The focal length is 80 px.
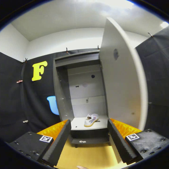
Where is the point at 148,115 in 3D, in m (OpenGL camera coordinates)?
(0.892, -0.478, -0.703)

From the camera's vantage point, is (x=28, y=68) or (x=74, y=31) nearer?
(x=28, y=68)

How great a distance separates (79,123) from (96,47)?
1.147 meters

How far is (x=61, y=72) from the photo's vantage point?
630mm

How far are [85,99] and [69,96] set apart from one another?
16.9 centimetres

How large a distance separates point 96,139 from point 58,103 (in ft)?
1.559

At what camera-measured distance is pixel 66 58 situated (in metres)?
0.554

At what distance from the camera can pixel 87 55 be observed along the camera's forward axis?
560mm

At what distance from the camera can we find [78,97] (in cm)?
78.3

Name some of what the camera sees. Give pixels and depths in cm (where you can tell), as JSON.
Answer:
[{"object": "cabinet", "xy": [61, 93], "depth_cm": 58.2}, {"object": "door", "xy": [122, 86]}, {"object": "shoe", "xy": [91, 119], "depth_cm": 55.6}]

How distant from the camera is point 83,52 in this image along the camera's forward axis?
0.554 meters

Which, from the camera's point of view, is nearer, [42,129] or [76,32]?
[42,129]

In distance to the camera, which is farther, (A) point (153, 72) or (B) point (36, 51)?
(B) point (36, 51)

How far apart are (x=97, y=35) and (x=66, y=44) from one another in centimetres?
58.0

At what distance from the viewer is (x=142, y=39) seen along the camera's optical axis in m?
0.935

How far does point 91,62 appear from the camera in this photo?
2.071ft

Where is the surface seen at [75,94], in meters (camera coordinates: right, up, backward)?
(-0.095, -0.124, -0.789)

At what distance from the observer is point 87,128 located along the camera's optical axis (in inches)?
18.25
